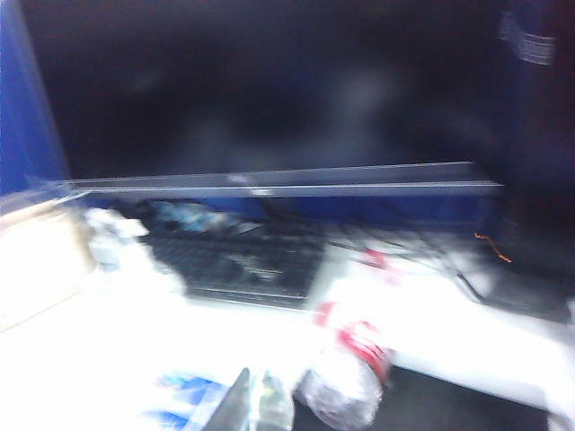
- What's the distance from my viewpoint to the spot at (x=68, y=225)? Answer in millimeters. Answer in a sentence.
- Measured from the camera, the spot at (x=68, y=225) is 592 mm away.
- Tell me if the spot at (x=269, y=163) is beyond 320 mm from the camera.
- Yep.
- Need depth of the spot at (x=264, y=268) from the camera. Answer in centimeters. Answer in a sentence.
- The spot at (x=264, y=268) sits 54.2 cm from the camera.
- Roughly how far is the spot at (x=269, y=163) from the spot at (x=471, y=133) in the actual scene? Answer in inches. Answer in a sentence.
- Measured point to point, the spot at (x=269, y=163) and the spot at (x=471, y=133) are 10.0 in apart.
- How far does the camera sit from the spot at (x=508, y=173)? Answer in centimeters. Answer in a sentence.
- The spot at (x=508, y=173) has a depth from the camera of 46.0 cm.
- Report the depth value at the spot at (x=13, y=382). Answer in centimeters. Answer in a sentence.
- From the viewpoint of this photo, the spot at (x=13, y=382) is 45.3 cm away.
